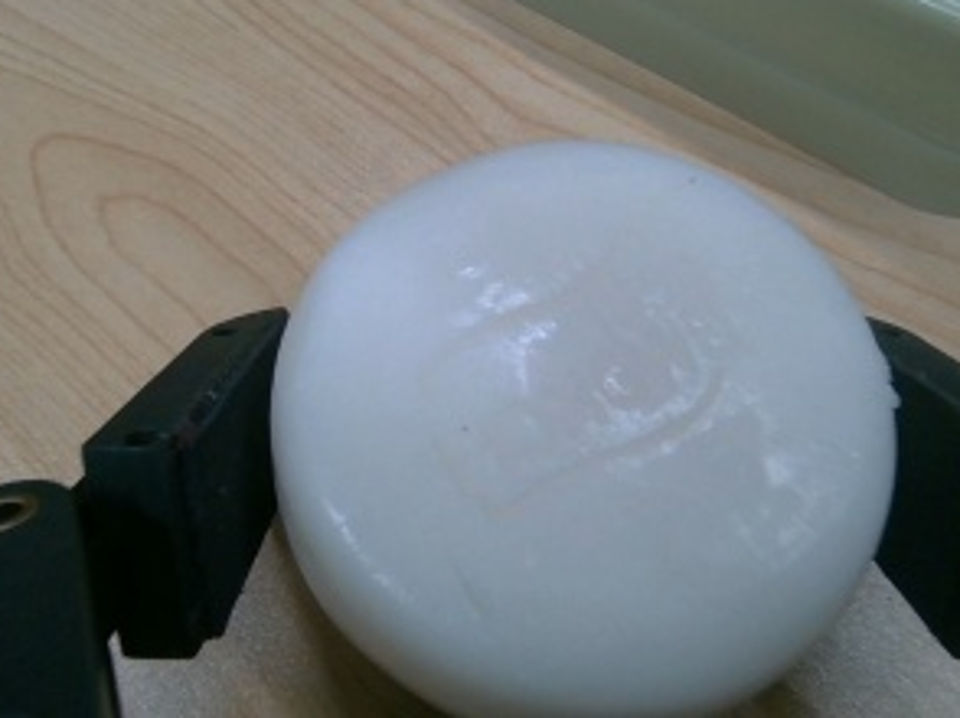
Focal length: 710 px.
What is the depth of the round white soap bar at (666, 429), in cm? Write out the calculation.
Real size ≈ 6.0 cm
Opposite edges: (275, 429), (893, 429)
Size in the image = 893 - 275 = 618 px
Distance from the camera = focal length * real size / size in the image = 710 * 6.0 / 618 = 6.9 cm
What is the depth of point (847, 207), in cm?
12.4
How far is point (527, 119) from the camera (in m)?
0.134
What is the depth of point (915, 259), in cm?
11.9
